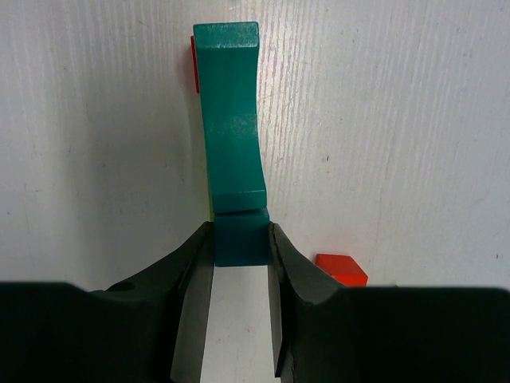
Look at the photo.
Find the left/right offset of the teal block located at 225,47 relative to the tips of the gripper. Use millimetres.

Something like 5 mm left.

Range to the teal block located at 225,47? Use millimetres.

The teal block located at 225,47 sits about 118 mm away.

